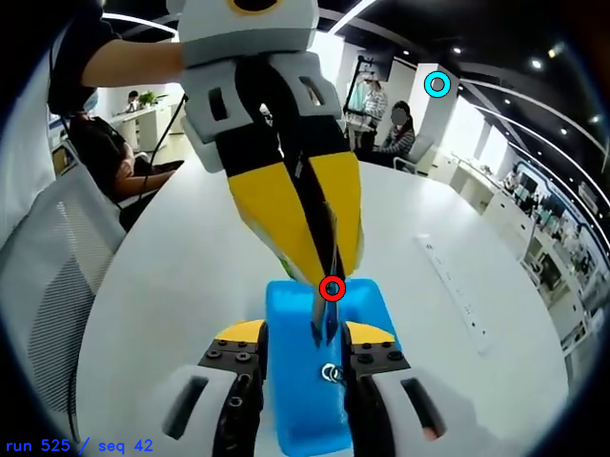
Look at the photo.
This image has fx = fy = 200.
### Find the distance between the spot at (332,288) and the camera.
0.073 metres.

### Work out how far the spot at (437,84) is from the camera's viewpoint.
2.427 metres.

